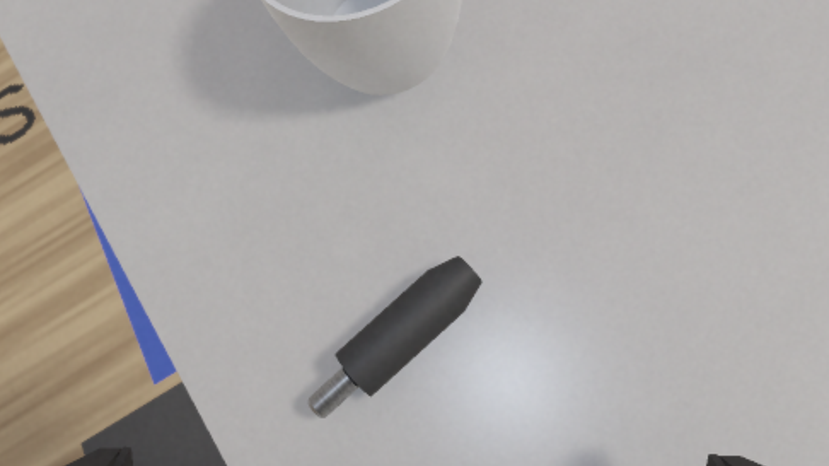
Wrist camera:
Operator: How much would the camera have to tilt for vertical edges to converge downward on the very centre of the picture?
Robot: 19 deg
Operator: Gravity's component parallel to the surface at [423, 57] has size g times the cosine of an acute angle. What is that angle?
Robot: 11 deg
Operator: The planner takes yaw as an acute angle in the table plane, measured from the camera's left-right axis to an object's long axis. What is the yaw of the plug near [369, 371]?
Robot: 41 deg
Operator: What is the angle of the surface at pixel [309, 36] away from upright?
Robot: 2 deg
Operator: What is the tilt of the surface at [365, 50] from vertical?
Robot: 3 deg
